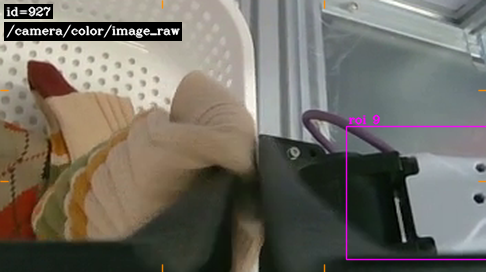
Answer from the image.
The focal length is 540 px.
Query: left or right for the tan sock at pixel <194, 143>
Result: left
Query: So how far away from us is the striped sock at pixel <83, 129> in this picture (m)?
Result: 0.354
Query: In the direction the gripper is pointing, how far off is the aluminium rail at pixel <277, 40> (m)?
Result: 0.278
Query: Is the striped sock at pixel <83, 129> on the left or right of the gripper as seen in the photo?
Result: left
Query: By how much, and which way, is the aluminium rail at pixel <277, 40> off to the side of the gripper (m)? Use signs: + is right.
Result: +0.028
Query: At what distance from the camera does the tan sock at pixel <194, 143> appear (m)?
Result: 0.137
